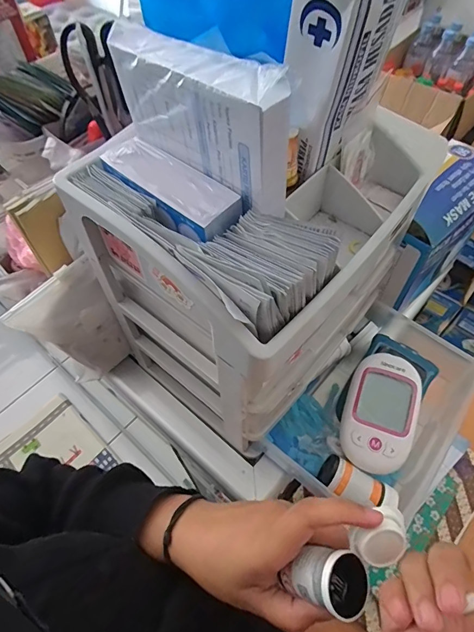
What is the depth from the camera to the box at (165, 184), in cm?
21.4
